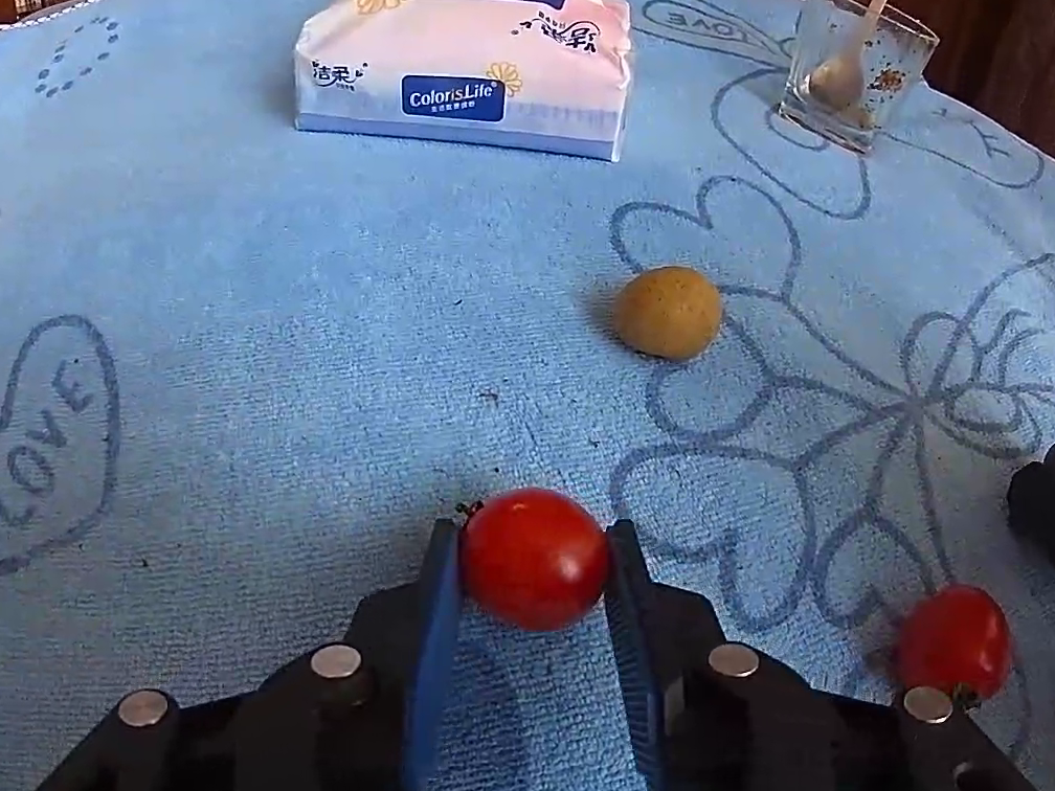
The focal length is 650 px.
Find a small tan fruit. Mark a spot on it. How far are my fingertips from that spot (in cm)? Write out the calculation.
Where the fingertips would meet: at (527, 547), depth ≈ 13.1 cm
Small tan fruit: at (667, 311), depth ≈ 16.2 cm
Forward = object depth − fingertip depth = 16.2 − 13.1 = 3.1 cm
Right of the fingertips ≈ 3.6 cm
Down from the fingertips ≈ -5.2 cm
Total distance = √(forward² + right² + down²) = √(3.1² + 3.6² + (-5.2)²) = 7.0 cm
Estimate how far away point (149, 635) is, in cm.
11.0
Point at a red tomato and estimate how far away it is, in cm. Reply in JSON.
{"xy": [533, 556], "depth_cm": 10.6}
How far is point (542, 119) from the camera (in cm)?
22.0
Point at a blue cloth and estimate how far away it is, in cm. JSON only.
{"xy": [137, 371], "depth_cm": 15.1}
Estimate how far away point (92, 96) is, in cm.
24.8
